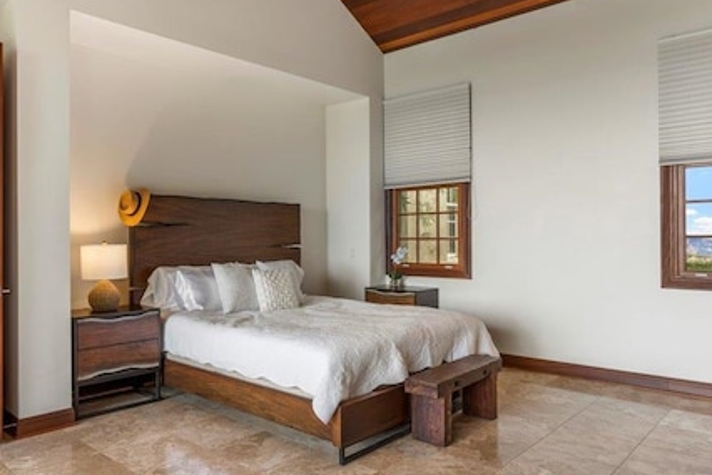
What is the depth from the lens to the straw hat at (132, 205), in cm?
457.0
